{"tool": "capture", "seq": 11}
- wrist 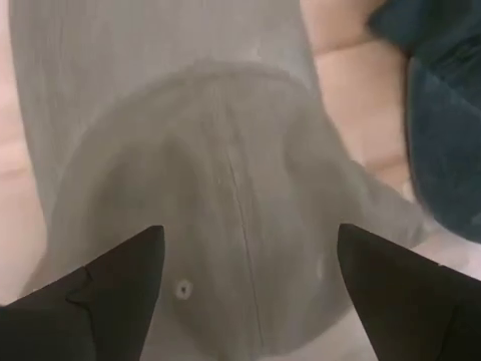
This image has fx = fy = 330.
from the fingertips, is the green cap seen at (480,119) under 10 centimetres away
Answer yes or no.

no

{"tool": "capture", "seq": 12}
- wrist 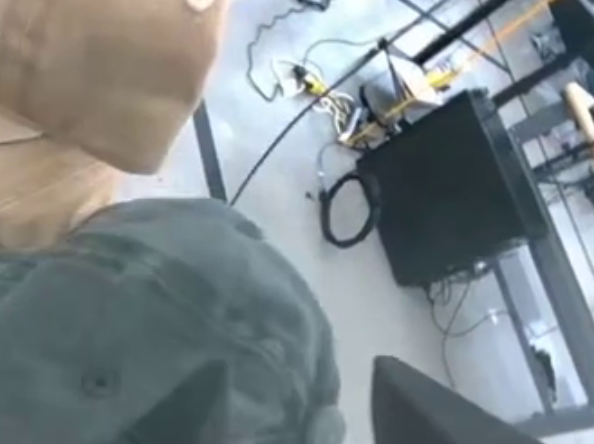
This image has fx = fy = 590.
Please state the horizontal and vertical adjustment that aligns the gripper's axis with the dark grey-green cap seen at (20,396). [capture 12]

To point right at the dark grey-green cap seen at (20,396), I need to shift 6.6 centimetres to the left and 2.0 centimetres down.

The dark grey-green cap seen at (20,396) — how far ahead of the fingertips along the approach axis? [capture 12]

The dark grey-green cap seen at (20,396) lies ahead of the gripper tips, along the gripper axis, by 2.8 centimetres.

